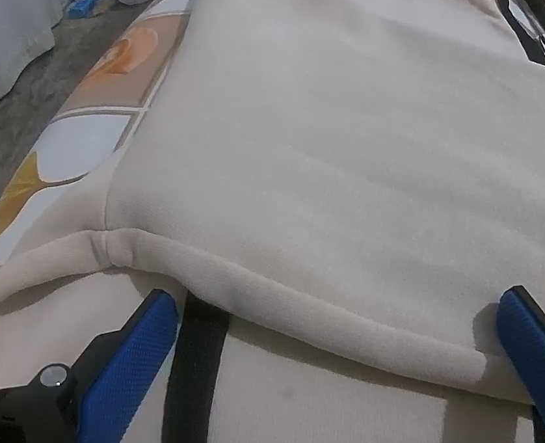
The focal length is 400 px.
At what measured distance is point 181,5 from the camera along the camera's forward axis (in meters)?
0.247

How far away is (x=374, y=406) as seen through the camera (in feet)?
0.323

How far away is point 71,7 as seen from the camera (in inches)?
54.75

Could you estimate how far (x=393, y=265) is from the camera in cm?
12.0

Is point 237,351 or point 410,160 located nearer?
point 237,351

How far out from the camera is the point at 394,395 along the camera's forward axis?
0.099 m

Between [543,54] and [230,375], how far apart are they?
235 millimetres

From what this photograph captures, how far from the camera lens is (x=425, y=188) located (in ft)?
0.442

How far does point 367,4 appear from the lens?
216 mm

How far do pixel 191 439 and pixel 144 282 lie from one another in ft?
0.171

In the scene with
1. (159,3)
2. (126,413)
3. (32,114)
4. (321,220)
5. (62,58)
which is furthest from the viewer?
(62,58)

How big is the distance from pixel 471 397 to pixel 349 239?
0.062 m

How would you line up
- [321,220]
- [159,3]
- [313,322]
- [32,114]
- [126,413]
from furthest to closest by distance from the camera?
[32,114] → [159,3] → [321,220] → [313,322] → [126,413]

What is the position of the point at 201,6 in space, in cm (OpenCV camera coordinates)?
(-4.1, -11.3, 19.0)

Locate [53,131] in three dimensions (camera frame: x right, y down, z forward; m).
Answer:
(-0.119, -0.044, 0.188)

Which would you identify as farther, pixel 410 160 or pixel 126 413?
pixel 410 160

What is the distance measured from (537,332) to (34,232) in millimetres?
164

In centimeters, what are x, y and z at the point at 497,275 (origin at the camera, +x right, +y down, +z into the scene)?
(7.1, 1.9, 11.3)

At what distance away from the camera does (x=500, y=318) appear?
0.099 m

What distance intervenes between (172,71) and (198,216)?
78 millimetres

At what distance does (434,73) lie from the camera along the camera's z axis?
17.4cm
